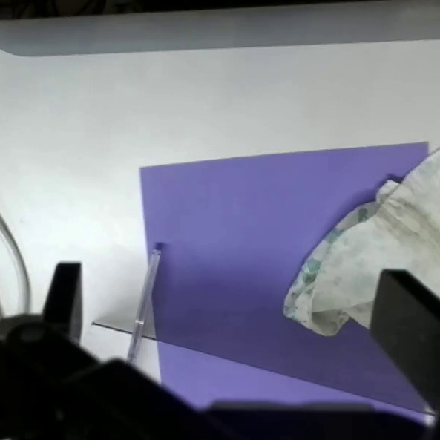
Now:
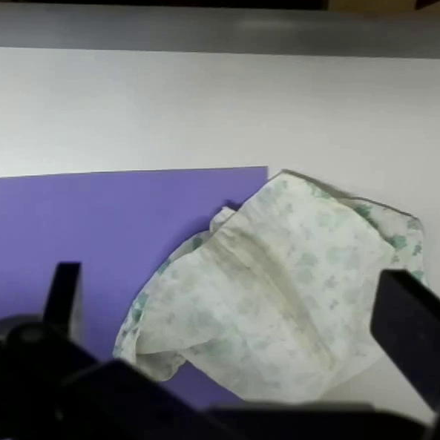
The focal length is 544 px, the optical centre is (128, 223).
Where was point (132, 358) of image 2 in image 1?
[308, 315]
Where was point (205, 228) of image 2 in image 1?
[370, 200]
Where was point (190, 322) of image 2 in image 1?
[354, 283]
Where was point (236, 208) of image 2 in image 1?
[399, 180]
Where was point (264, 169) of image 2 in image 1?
[425, 144]
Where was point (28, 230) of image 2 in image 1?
[206, 207]
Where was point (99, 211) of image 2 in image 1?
[270, 189]
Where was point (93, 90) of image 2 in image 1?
[264, 82]
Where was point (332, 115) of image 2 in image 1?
out of view
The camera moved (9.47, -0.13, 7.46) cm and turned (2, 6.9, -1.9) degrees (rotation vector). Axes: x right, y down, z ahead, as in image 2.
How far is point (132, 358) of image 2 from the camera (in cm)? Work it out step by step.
In image 1: (308, 315)
Lens distortion: small
With the camera's turn undone = (308, 315) rotated by (-2, -6.9, 1.9) degrees = (235, 336)
Parallax in x = 235 - 132 = 103 px
Pixels from centre = 235 - 128 = 107 px
Depth = (focal length * move right - pixels from centre * move ahead) / parallax = (544 * 9.47 - 107 * 7.46) / 103 = (5151.68 - 798.22) / 103 = 4353.46 / 103 = 42.3 cm
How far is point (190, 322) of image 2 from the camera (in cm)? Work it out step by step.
In image 1: (354, 283)
Lens distortion: small
With the camera's turn undone = (354, 283) rotated by (-2, -6.9, 1.9) degrees = (279, 306)
Parallax in x = 279 - 190 = 89 px
Pixels from centre = 279 - 128 = 151 px
Depth = (focal length * move right - pixels from centre * move ahead) / parallax = (544 * 9.47 - 151 * 7.46) / 89 = (5151.68 - 1126.46) / 89 = 4025.22 / 89 = 45.2 cm
